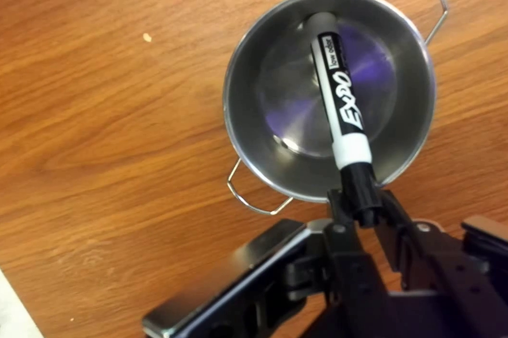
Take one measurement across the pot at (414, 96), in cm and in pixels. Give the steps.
Actual size ≈ 10.4 cm
Edges: (223, 101), (435, 101)
Size in the image = 435 − 223 = 212 px
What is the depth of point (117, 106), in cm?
24.1
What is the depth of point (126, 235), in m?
0.266
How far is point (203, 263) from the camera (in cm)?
26.4
